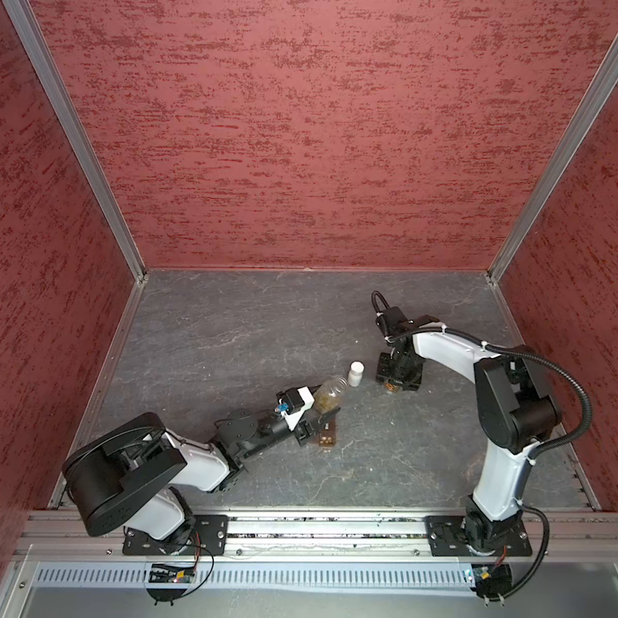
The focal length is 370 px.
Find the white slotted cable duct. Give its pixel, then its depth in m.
(457, 574), 0.723 m
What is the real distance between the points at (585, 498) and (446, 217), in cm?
76.8
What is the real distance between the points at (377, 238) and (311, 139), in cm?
38.3
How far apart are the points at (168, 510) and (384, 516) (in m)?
0.451
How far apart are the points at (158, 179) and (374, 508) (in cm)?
97.3
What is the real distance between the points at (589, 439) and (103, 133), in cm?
137.6
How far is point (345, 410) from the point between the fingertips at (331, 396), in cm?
20.0
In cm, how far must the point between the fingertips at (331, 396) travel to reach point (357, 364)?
20.1
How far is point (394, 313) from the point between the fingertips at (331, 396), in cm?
23.1
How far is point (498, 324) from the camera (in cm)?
110.8
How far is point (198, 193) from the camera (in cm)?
104.6
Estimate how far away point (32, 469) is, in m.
0.790
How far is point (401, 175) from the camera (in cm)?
99.0
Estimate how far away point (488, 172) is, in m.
0.988
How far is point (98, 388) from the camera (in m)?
1.031
